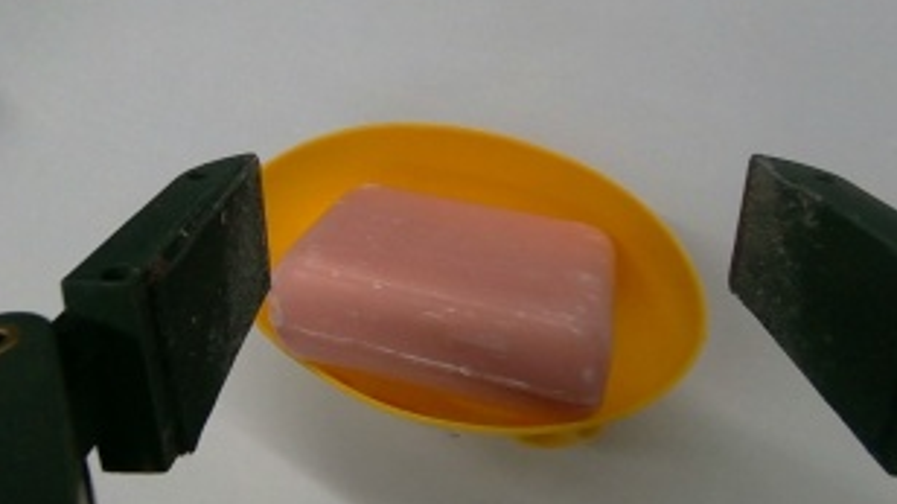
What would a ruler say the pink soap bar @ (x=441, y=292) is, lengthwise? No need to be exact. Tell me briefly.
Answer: Approximately 0.07 meters.
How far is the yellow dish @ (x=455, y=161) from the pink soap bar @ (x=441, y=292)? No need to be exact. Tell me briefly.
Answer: Looks like 0.06 meters.
